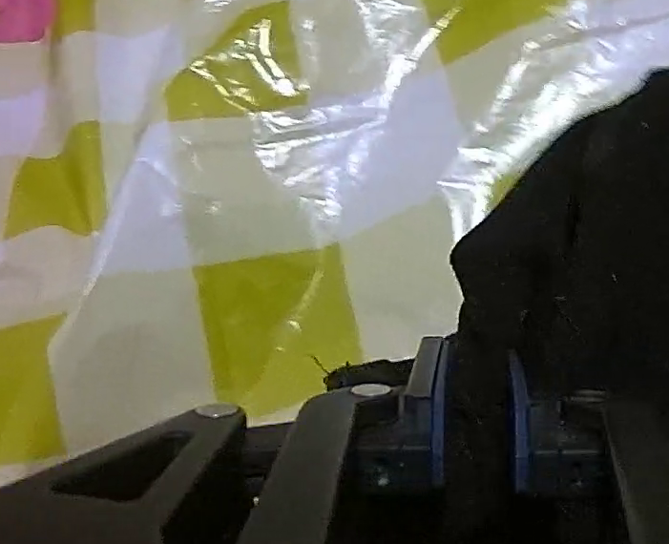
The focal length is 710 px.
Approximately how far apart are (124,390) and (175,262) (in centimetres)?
4.9

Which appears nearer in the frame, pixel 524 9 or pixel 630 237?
pixel 630 237

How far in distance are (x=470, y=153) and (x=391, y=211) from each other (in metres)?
0.04

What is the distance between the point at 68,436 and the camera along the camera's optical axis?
22.7 centimetres

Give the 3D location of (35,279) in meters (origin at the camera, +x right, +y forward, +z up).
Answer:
(-0.117, 0.265, -0.005)

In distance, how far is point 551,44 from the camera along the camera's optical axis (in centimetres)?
25.8

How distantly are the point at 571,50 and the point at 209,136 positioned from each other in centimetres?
14.3

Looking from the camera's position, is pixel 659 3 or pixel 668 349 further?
pixel 659 3

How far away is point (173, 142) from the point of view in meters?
0.27

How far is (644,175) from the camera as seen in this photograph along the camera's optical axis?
18.7 centimetres

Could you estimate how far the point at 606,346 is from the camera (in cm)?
16.8

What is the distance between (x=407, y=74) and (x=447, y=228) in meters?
0.07

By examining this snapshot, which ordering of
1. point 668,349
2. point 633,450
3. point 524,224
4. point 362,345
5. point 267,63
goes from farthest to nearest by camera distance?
point 267,63
point 362,345
point 524,224
point 668,349
point 633,450

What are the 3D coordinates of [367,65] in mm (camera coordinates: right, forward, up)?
(12, 282, 83)

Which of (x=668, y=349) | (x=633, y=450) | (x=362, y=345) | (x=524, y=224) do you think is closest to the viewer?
(x=633, y=450)

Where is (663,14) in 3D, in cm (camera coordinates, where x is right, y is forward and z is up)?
(12.5, 24.4, 9.9)

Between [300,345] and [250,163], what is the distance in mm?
73

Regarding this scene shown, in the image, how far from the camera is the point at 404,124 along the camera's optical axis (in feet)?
0.88

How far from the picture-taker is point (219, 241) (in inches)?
10.32

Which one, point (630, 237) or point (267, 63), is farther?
point (267, 63)

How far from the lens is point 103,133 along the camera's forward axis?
30.5 centimetres

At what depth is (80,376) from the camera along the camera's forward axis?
0.765 ft

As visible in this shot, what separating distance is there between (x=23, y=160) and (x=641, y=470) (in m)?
0.32
